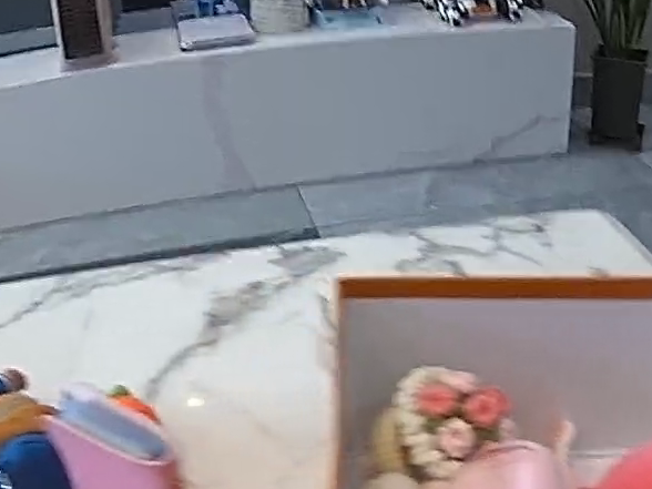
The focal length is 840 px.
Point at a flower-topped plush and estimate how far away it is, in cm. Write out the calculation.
Pixel: (441, 417)
Opposite edges: (429, 481), (461, 371)
Size in pixels = sqrt((461 - 429)^2 + (481 - 371)^2) = 115 px
Actual size ≈ 5.2 cm
Depth = focal length * actual size / size in pixels = 840 * 5.2 / 115 = 38.0 cm
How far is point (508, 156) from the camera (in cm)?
174.2
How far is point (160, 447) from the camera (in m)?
0.33
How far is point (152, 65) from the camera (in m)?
1.51
